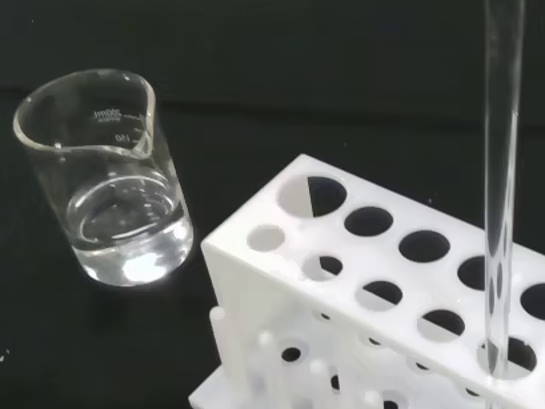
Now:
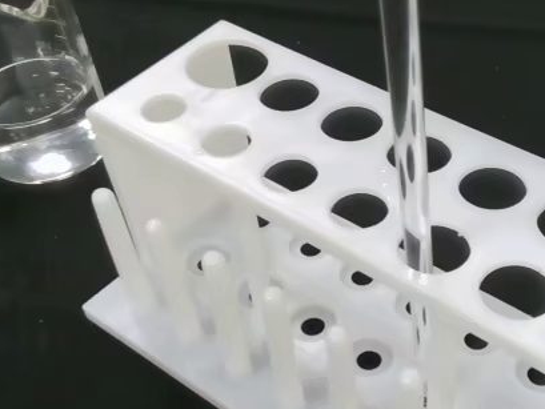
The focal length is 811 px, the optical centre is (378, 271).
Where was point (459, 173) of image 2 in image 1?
[519, 289]
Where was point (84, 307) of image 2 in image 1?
[190, 398]
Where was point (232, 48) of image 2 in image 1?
[312, 179]
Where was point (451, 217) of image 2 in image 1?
[517, 329]
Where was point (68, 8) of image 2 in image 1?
[159, 137]
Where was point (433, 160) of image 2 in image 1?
hidden
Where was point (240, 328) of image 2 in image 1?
out of view
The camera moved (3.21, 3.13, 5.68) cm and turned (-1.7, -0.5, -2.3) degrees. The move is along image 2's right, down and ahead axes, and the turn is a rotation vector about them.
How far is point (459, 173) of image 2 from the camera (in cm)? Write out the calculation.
In image 1: (519, 289)
Lens distortion: small
With the camera's turn undone = (519, 289) rotated by (1.7, 0.5, 2.3) degrees = (526, 271)
Shift in y = 271 - 173 = 98 px
Pixels from centre = 271 - 271 = 0 px
Depth = (focal length × move down - pixels from centre × move ahead) / shift = (811 × 3.13 - 0 × 5.68) / 98 = (2538.43 - 0) / 98 = 2538.43 / 98 = 25.9 cm
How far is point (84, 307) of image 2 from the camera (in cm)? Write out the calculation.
In image 1: (190, 398)
Lens distortion: small
With the camera's turn undone = (190, 398) rotated by (1.7, 0.5, 2.3) degrees = (194, 366)
Shift in x = 194 - 84 = 110 px
Pixels from centre = 194 - 378 = -184 px
Depth = (focal length × move right - pixels from centre × move ahead) / shift = (811 × 3.21 - (-184) × 5.68) / 110 = (2603.31 - (-1045.12)) / 110 = 3648.43 / 110 = 33.2 cm
